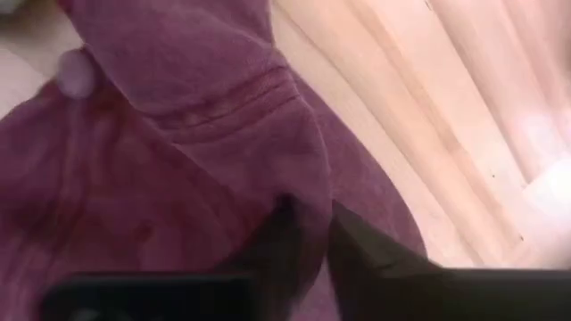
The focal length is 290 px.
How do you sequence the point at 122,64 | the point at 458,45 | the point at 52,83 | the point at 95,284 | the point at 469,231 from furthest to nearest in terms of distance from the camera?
the point at 469,231 > the point at 458,45 > the point at 52,83 > the point at 122,64 > the point at 95,284

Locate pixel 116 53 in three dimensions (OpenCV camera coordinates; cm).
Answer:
(-5.4, -3.5, 9.3)

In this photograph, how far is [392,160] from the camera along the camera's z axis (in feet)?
0.524

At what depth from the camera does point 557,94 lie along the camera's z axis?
164 millimetres

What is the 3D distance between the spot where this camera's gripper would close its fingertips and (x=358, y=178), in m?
0.043

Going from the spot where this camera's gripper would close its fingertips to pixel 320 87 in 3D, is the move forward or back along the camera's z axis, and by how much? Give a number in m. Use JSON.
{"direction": "forward", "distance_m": 0.031}

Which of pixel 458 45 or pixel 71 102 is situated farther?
pixel 458 45

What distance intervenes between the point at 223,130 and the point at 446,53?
12.2cm

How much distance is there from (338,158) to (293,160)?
0.138 feet

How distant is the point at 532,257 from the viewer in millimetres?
202

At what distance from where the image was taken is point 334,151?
5.31 inches

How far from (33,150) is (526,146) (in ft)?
0.823

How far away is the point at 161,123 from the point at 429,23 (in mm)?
131

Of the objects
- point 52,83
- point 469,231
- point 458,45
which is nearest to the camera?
point 52,83

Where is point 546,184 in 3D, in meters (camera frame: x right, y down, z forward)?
(0.169, 0.014, 0.184)

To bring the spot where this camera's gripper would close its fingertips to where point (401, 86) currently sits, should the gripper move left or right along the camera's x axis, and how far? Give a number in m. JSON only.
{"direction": "right", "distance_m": 0.049}

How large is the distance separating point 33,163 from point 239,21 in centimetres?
9.7

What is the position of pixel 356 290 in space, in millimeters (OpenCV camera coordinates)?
(18, 31, 70)

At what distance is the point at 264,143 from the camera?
10.0 centimetres

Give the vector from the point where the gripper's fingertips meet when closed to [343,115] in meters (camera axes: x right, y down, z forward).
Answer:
(0.020, -0.042, 0.038)

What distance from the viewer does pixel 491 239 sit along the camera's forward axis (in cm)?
19.1

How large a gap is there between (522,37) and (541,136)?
0.204 ft

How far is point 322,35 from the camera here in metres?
0.133

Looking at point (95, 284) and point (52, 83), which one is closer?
point (95, 284)

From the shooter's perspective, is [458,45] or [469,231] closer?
[458,45]

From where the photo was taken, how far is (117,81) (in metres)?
0.096

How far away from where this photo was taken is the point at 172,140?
10.1cm
